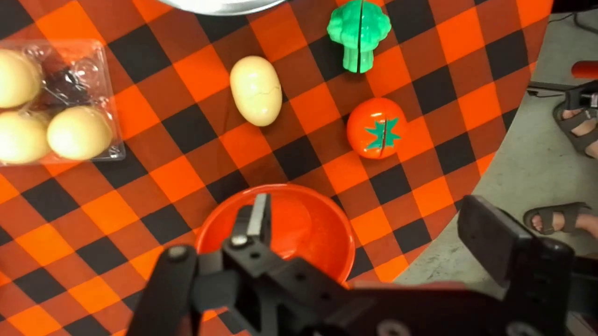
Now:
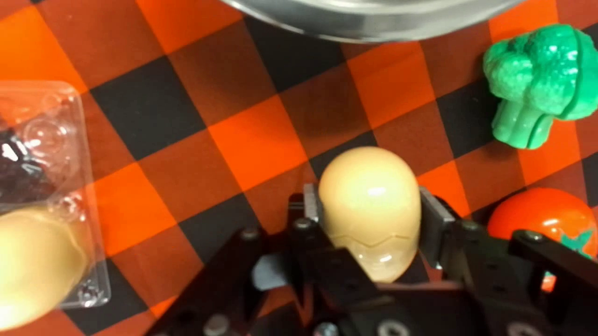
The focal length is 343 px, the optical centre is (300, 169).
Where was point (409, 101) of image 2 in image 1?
[290, 46]
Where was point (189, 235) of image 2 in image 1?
[167, 128]
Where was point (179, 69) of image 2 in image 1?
[154, 31]
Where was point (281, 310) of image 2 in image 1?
[226, 176]
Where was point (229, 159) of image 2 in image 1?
[187, 83]
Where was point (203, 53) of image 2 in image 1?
[167, 21]
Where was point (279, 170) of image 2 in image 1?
[216, 89]
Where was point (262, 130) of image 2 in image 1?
[204, 65]
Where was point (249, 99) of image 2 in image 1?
[195, 47]
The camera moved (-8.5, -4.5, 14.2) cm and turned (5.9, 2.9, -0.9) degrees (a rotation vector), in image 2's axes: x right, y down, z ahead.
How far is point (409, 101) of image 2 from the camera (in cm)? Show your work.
Same point in image 1: (290, 46)
Lens distortion: small
Without the rotation = (290, 46) rotated by (-5.9, -2.9, 0.9) degrees = (275, 84)
Parallax in x = 275 - 409 = -134 px
Pixels from centre = 275 - 300 = -25 px
Depth = (focal length × move right - pixels from centre × move ahead) / parallax = (343 × (-8.5) - (-25) × 14.2) / (-134) = (-2915.5 - (-355)) / (-134) = -2560.5 / (-134) = 19.1 cm
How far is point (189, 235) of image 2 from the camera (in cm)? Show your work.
Same point in image 1: (167, 128)
Lens distortion: small
Without the rotation = (167, 128) rotated by (-5.9, -2.9, 0.9) degrees = (148, 161)
Parallax in y = 161 - 235 = -74 px
Pixels from centre = 161 - 169 = -8 px
Depth = (focal length × move down - pixels from centre × move ahead) / parallax = (343 × (-4.5) - (-8) × 14.2) / (-74) = (-1543.5 - (-113.6)) / (-74) = -1429.9 / (-74) = 19.3 cm
